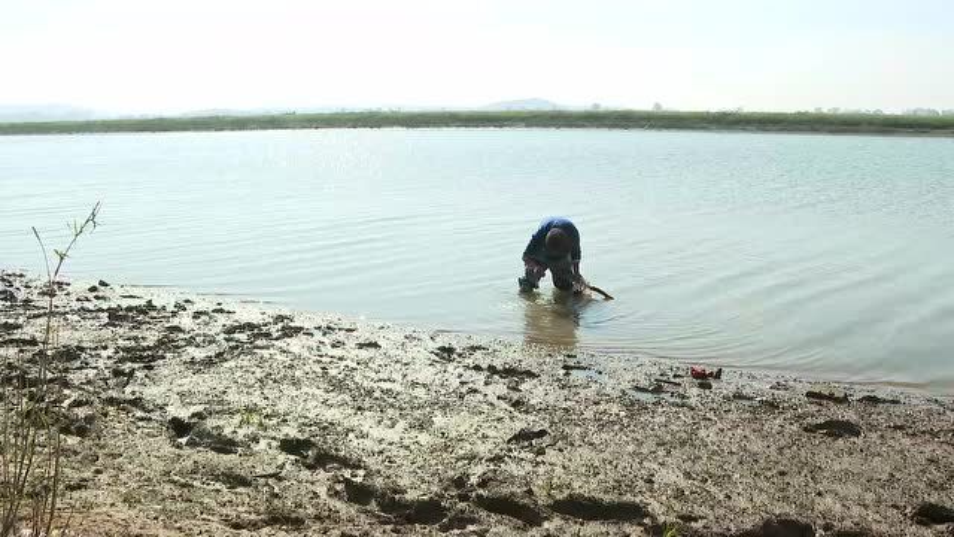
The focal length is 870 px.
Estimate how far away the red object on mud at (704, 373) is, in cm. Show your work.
Edges: (689, 373), (722, 374)
Actual size ≈ 28.3 cm
Apparent size = √((722 − 689)² + (374 − 373)²) = 33 px
Depth = focal length × actual size ÷ apparent size = 870 × 28.3 ÷ 33 = 746.1 cm
